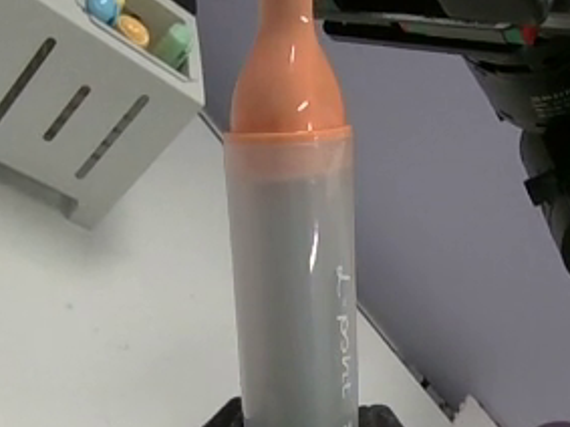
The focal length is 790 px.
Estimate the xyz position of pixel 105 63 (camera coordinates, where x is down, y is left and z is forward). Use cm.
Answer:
(-8.4, 10.2, 47.9)

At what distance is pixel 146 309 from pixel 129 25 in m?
0.18

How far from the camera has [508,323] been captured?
771mm

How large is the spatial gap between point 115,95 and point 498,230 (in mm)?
412

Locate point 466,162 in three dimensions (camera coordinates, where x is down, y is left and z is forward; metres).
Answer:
(-0.048, -0.173, 0.755)

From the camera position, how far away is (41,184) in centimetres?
55.5

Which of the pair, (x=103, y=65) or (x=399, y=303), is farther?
(x=399, y=303)

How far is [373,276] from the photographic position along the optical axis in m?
0.82

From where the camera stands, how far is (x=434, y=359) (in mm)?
810

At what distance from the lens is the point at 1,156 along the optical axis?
1.677 feet

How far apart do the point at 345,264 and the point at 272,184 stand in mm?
17

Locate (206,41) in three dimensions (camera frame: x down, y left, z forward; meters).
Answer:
(-0.170, 0.078, 0.837)

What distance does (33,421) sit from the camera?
0.42 meters

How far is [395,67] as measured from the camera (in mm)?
765

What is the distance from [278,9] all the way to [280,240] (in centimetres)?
3.0

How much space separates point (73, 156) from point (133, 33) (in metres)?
0.09

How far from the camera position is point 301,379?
0.371 feet

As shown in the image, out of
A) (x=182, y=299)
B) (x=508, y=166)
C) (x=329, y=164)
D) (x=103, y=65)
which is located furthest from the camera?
(x=508, y=166)

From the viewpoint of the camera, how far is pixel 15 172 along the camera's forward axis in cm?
54.3

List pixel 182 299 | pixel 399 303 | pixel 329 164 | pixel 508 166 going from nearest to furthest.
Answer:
1. pixel 329 164
2. pixel 182 299
3. pixel 508 166
4. pixel 399 303

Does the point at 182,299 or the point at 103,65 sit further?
the point at 182,299

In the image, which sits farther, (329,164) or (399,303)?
(399,303)

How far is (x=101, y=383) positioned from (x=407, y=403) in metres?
0.33
